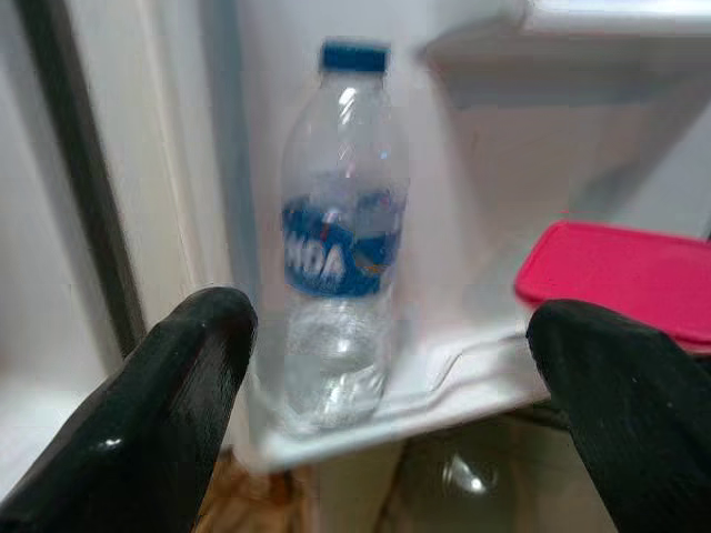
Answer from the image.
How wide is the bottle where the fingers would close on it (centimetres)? 6
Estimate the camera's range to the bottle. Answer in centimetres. 20
